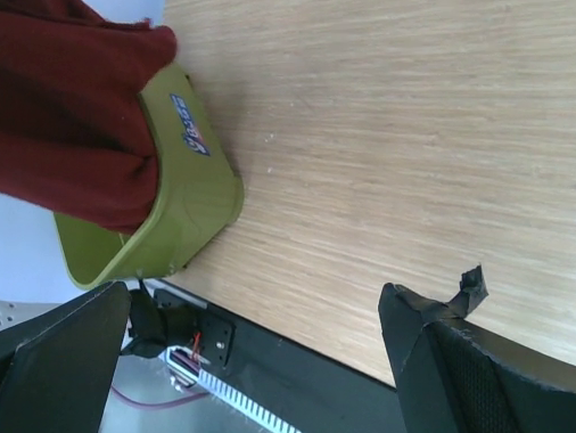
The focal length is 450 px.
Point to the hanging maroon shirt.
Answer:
(19,100)

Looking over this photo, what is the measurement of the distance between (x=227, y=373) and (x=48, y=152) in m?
0.407

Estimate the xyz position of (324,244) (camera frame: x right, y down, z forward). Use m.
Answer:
(0.047, 0.036, 0.575)

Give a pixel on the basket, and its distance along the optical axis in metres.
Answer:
[173, 209], 0.549 metres

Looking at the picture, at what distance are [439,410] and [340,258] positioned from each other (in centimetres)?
45.7

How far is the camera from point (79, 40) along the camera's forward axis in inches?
15.65

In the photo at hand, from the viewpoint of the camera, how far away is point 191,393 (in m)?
0.696

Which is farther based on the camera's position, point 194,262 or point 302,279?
point 194,262

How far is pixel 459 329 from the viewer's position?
104 mm

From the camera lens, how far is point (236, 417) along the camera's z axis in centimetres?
63.6

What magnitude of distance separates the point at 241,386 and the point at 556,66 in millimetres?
538

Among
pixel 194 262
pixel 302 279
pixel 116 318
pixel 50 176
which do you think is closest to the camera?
pixel 116 318

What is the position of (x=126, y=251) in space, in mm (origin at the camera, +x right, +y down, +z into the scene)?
(-207, 45, 559)

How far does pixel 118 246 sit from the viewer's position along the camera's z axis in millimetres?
743

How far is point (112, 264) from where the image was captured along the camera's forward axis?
0.574 metres

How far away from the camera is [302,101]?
0.620 m

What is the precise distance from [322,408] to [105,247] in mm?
432

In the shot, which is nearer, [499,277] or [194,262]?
[499,277]

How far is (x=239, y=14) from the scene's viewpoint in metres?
0.713
